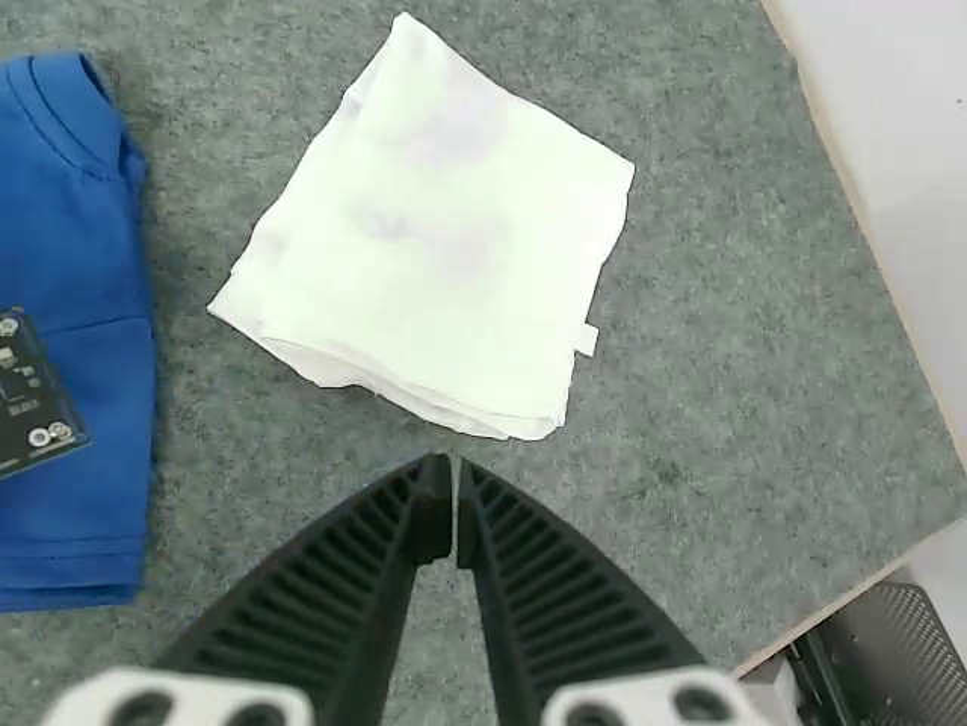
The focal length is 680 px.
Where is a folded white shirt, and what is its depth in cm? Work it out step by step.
Location: (438, 241)
Edge pixels: (301, 159), (592, 353)
Apparent size = sqrt((592 - 301)^2 + (353 - 159)^2) = 350 px
True size ≈ 15.9 cm
Distance from the camera = focal length * true size / apparent size = 680 * 15.9 / 350 = 30.9 cm
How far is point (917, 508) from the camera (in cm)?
39.8
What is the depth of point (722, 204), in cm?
39.0
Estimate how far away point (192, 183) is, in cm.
29.5
